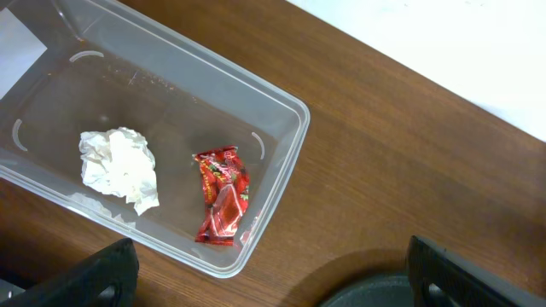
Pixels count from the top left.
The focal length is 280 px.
1. how far do the fingers have to go forward to get to the tissue wad located at (118,173)
Approximately 18.4 centimetres.
2. What is the Euclidean distance from the gripper fingertips to the red wrapper located at (224,175)?
23.3 centimetres from the fingertips.
3. Which way is the tissue wad located at (118,173) from the gripper, left or right?
Easy: left.
